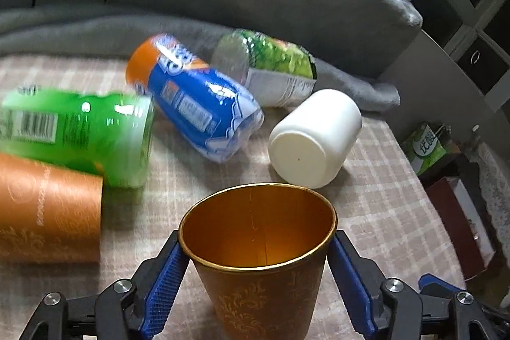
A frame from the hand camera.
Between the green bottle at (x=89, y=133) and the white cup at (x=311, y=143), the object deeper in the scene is the white cup.
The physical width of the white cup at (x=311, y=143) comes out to 6.3 centimeters.
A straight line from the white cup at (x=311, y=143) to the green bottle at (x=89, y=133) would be 16.2 centimeters long.
